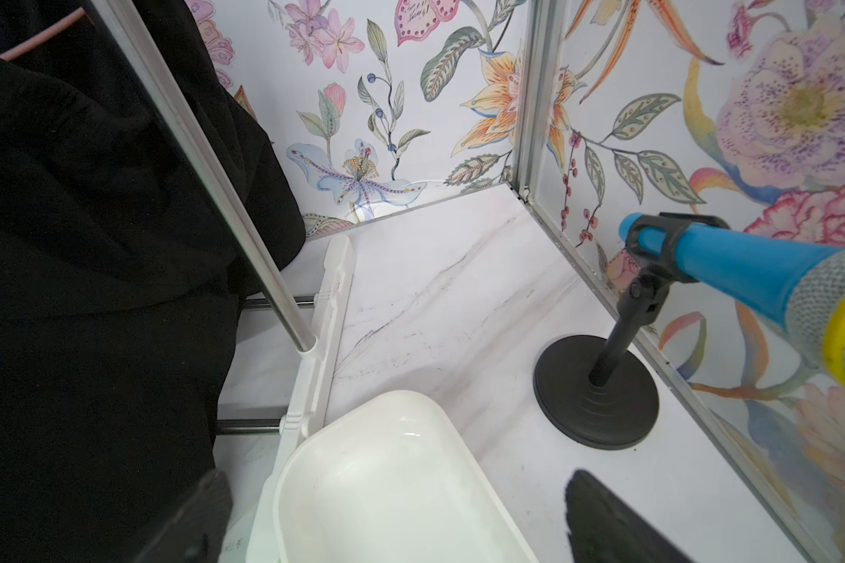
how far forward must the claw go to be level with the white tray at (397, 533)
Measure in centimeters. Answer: Around 12.6cm to go.
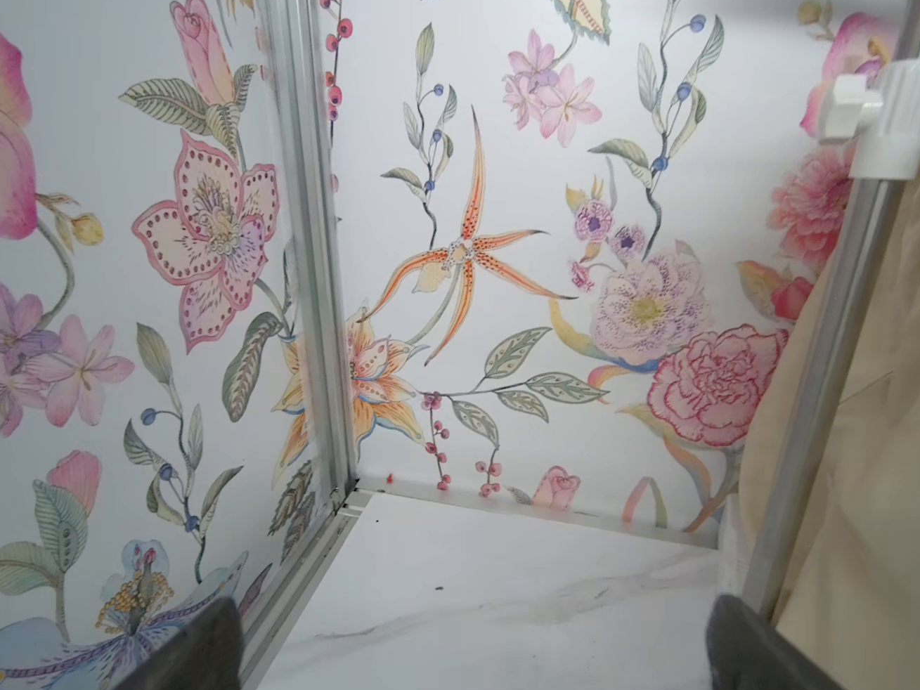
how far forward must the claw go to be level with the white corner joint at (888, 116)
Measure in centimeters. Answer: Around 18.9cm to go.
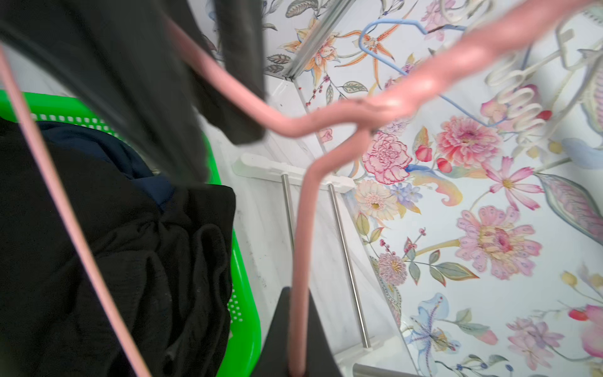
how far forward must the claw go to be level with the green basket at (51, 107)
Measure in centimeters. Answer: Around 18.9cm to go.
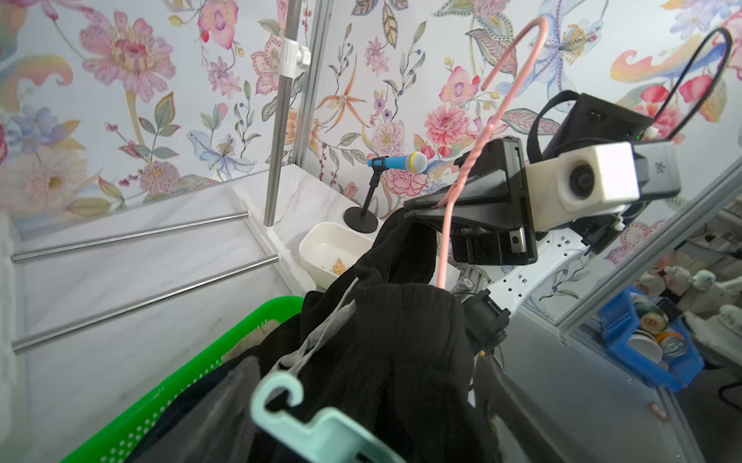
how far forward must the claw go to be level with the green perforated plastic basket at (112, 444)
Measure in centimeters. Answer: Around 7.4cm to go.
